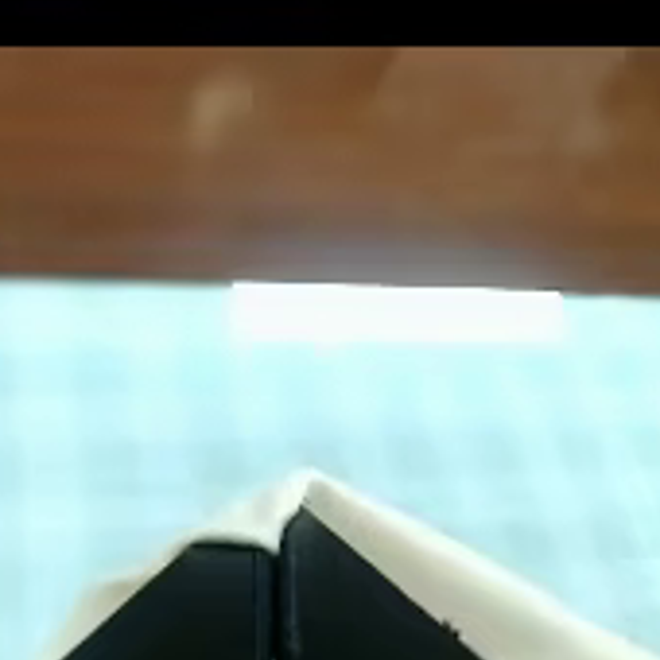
| estimated depth of the spot at pixel <584, 304> (centimeters) | 85.8 |
| the spot at pixel <106, 277> observed depth (centimeters) | 69.7 |
| the spot at pixel <561, 510> distance from lens (centimeters) | 72.3 |
| the spot at pixel <394, 479> camera range (centimeters) | 69.0 |
